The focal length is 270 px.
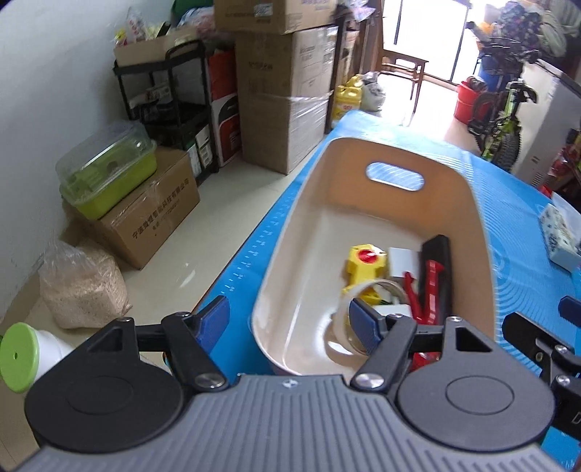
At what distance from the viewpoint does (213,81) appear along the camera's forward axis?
87.0cm

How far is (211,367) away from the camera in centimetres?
6.3

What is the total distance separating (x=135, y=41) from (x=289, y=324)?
0.941m

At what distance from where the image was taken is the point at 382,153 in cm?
34.0

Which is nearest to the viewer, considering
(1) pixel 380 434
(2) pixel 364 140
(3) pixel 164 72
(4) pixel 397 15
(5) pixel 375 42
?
(1) pixel 380 434

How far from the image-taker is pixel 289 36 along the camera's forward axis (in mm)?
701

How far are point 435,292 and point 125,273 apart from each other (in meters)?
0.935

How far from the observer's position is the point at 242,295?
0.319 m

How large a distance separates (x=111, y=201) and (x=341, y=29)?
1151 mm

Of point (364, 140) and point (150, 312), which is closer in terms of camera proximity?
point (364, 140)

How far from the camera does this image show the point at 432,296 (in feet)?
0.838

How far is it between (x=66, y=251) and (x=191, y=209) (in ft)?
1.692

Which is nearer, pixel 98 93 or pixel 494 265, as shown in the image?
pixel 494 265

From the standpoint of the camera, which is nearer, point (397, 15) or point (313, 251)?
point (313, 251)

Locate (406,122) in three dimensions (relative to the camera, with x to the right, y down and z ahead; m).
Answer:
(0.776, -0.787, 1.620)

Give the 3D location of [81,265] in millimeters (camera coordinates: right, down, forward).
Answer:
(-611, 83, 602)

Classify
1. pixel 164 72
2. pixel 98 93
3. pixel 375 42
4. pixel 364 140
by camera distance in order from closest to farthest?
pixel 364 140
pixel 98 93
pixel 164 72
pixel 375 42

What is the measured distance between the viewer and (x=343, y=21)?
89.7 cm

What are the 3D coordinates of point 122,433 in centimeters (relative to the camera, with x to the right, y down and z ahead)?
(-3.4, 3.9, 3.5)

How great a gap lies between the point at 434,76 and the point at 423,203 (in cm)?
299.0

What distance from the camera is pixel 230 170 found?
118.3 centimetres

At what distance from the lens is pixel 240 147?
122.1 centimetres

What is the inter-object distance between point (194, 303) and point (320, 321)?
0.603 metres
